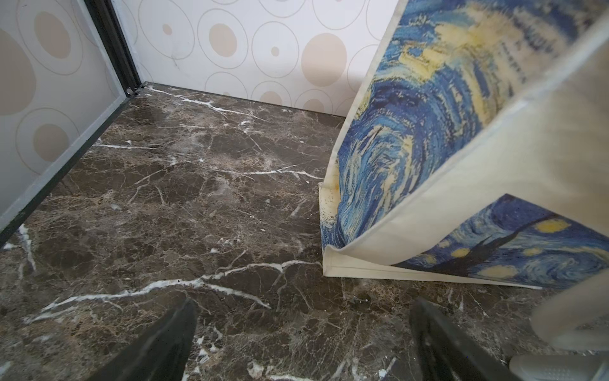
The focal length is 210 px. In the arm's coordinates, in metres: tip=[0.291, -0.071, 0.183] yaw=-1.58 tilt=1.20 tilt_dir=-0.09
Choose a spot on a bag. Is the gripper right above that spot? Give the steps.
Bag: pixel (527, 148)
Going straight down, the gripper lands at: (271, 357)
Error right in the image: about 0.109 m
Error up in the image: about 0.063 m
Image right, in the arm's axes = (cos(yaw), sin(yaw)) = (cos(-1.58), sin(-1.58)) = (-0.009, -1.000)
Image up, in the arm's axes = (-sin(yaw), cos(yaw)) = (1.000, -0.009)
Move = error right * image right + error up * image up = 0.109 * (-0.009, -1.000) + 0.063 * (1.000, -0.009) = (0.062, -0.110) m
New position = tip + move = (0.291, -0.071) + (0.062, -0.110) = (0.353, -0.181) m
Length of the move = sqrt(0.062^2 + (-0.110)^2) = 0.126 m
Lined up (within 0.02 m)? 0.126 >= 0.02, so no
